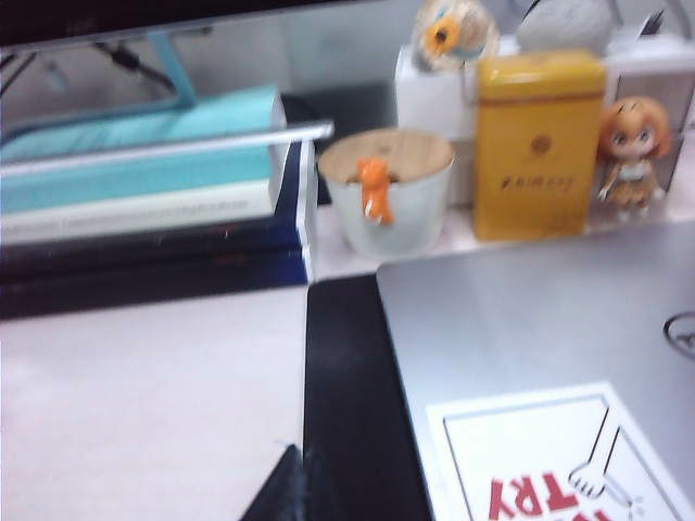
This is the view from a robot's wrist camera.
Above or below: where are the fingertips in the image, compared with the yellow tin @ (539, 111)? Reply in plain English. The fingertips appear below the yellow tin @ (539, 111) in the image.
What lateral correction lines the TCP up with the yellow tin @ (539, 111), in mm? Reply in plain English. Roughly 134 millimeters to the right for the yellow tin.
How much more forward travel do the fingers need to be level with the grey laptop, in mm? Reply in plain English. 176 millimeters in the pointing direction.
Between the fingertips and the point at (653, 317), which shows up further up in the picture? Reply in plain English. In the picture, the point at (653, 317) appears further up.
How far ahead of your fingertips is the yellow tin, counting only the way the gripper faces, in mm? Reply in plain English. 294 millimeters forward.
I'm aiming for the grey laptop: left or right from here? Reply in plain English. right
